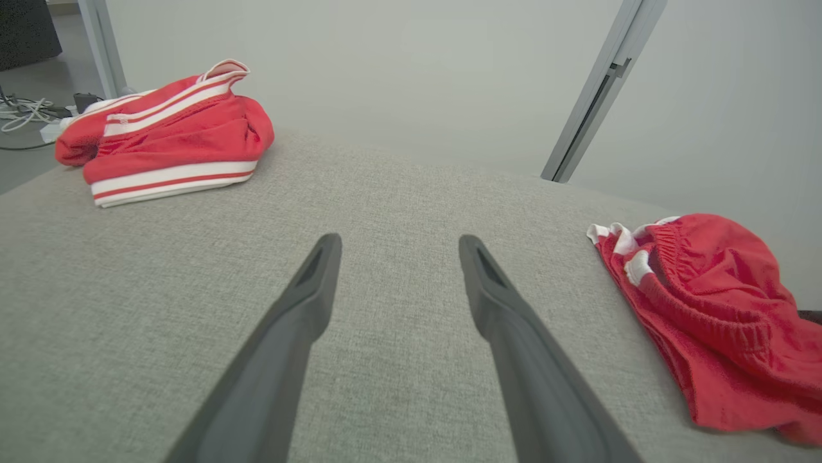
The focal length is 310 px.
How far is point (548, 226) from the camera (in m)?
0.288
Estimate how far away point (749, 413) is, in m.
0.153
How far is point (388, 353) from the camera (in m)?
0.166
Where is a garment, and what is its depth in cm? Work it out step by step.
Position in the image: (172, 140)
Edges: (84, 170), (263, 111)
Apparent size = sqrt((263 - 84)^2 + (170 - 111)^2) = 188 px
Physical size: about 15.2 cm
Distance from the camera = focal length * physical size / apparent size = 310 * 15.2 / 188 = 25.1 cm
